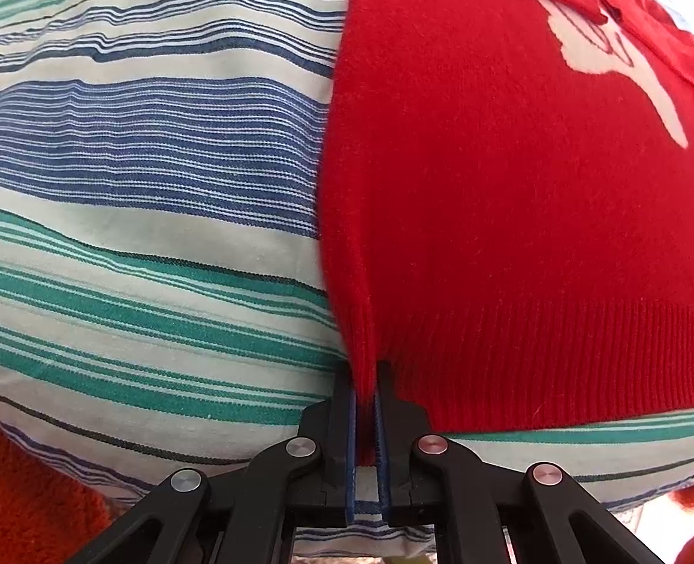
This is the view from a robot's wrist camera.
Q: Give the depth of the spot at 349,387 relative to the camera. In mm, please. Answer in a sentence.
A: The spot at 349,387 lies at roughly 94 millimeters from the camera.
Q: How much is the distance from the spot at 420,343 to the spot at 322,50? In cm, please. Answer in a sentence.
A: In the real scene, the spot at 420,343 and the spot at 322,50 are separated by 11.0 centimeters, point to point.
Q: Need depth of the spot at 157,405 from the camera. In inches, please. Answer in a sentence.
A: Seen from the camera, the spot at 157,405 lies at a depth of 3.3 inches.
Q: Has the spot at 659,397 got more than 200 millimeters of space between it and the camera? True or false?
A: false
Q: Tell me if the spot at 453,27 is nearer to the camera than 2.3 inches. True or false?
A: false
